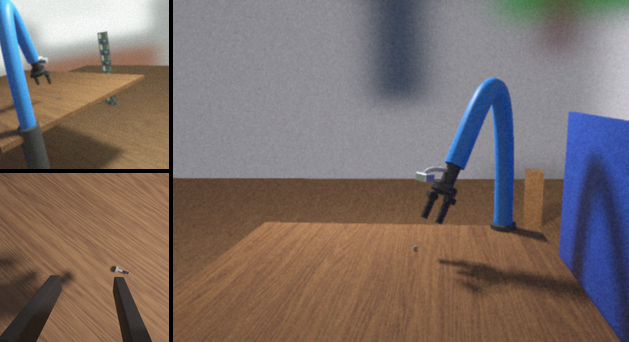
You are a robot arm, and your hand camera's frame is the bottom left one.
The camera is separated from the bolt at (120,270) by 0.199 m.
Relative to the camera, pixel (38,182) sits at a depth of 0.285 m.
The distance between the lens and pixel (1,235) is 0.273 m.
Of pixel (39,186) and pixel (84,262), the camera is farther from pixel (39,186).
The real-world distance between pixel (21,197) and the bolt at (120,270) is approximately 0.320 m.
